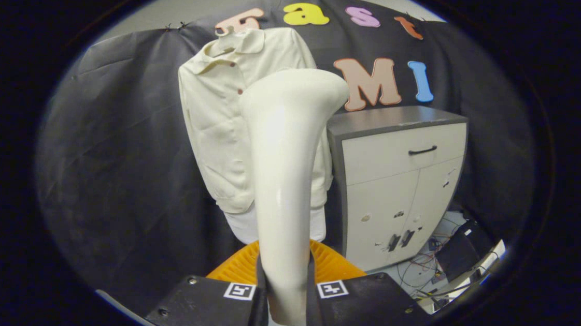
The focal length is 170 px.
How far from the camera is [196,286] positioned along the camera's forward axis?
0.167 ft

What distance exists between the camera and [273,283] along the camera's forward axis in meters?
0.08

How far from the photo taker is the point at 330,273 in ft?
0.26

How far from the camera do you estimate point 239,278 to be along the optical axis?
0.242 ft
